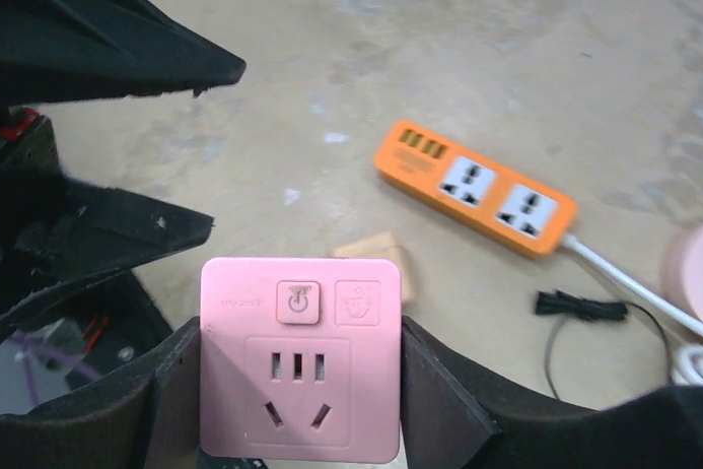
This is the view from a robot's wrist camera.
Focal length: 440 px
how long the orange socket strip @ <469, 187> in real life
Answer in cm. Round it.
~16 centimetres.

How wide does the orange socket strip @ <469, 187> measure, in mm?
~54 millimetres.

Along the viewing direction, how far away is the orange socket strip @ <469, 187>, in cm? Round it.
~35 centimetres.

